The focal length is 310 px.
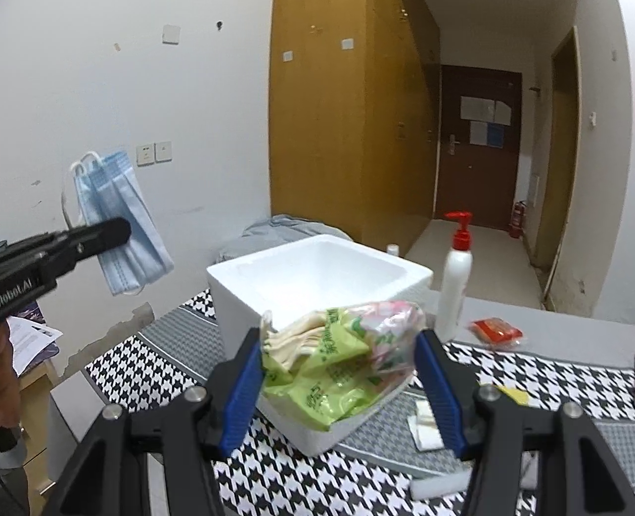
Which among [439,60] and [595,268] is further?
[439,60]

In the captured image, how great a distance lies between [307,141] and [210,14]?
2.853 ft

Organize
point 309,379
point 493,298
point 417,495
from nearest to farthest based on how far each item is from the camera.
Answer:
point 309,379 → point 417,495 → point 493,298

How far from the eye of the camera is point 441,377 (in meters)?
0.08

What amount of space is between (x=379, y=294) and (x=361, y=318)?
15.1 cm

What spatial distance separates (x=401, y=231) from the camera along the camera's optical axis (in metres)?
2.36

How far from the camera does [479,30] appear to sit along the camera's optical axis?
2.51 metres

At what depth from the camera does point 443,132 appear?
3281 millimetres

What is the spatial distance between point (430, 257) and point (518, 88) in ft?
7.89

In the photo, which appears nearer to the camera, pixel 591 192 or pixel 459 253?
pixel 459 253

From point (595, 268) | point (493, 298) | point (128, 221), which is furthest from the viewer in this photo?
point (493, 298)

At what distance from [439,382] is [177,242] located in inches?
53.11

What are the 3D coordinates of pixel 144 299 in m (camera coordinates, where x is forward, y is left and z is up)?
(1.138, 0.741, -0.176)

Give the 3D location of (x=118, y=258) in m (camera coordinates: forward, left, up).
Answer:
(0.169, 0.131, -0.001)

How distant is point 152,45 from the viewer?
33.57 inches

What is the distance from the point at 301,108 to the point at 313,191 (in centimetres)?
45.8

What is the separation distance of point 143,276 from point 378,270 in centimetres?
24.4

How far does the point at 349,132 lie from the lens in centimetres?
139.0

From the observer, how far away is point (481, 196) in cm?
330.3

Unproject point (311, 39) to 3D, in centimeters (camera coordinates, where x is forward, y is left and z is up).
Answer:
(128.8, 5.6, 114.1)

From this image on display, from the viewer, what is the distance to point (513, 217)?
10.078ft

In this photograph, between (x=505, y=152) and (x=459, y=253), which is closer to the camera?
(x=459, y=253)

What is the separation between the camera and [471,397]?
72 millimetres
